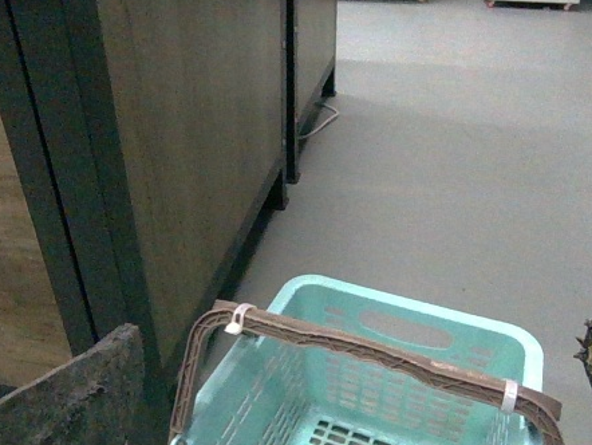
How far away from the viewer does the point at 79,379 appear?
77mm

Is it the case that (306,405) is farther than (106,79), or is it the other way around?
(306,405)

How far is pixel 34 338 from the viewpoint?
0.561 m

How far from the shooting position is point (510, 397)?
34.7cm

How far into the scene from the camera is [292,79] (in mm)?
1127

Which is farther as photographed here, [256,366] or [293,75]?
[293,75]

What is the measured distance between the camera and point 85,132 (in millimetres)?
395

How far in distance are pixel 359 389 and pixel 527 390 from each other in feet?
1.052

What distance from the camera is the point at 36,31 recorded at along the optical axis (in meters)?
0.362

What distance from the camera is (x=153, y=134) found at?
0.508 m

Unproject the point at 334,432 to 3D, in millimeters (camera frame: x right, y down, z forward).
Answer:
(49, 267, 676)

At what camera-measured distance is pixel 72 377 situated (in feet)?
0.252

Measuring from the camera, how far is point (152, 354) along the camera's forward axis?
552 millimetres

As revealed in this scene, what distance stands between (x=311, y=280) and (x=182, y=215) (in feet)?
0.549

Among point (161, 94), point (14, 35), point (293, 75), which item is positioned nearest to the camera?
point (14, 35)

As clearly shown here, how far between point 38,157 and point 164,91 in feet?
0.478

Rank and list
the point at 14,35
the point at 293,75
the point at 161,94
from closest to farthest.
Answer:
the point at 14,35
the point at 161,94
the point at 293,75

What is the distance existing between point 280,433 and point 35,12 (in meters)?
0.492

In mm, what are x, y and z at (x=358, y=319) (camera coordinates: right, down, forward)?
(74, 115, 633)

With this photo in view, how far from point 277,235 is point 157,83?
22.68 inches

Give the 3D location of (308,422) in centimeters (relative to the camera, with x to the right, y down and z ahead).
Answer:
(1.7, 25.6, 68.2)

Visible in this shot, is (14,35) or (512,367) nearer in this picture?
(14,35)

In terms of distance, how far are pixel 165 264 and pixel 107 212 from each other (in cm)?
14.0
